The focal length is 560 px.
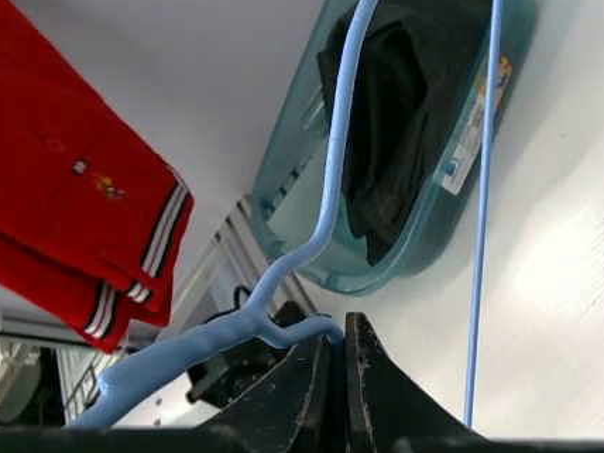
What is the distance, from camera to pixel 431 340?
19.51 inches

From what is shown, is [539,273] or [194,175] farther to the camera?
[194,175]

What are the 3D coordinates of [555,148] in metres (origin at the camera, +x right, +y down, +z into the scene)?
(0.215, -0.066, 0.452)

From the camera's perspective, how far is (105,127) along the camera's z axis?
0.442 m

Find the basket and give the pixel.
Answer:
[302,233]

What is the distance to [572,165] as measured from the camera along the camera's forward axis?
1.431 ft

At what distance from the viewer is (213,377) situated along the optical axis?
1.602ft

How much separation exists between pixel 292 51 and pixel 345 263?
28.8 cm

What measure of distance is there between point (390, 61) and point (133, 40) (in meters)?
0.298

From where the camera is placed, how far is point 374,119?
0.496 m

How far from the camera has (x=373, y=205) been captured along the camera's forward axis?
20.42 inches

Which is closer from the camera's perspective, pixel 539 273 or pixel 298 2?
pixel 539 273

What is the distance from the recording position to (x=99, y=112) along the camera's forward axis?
1.458ft

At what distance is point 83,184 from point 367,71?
24.4 cm

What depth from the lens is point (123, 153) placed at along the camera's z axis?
44.3 cm

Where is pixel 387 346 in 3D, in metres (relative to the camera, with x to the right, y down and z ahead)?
(0.084, 0.118, 0.533)

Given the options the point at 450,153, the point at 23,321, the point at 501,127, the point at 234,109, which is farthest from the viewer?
the point at 23,321

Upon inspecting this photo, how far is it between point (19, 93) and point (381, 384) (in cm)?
40.1
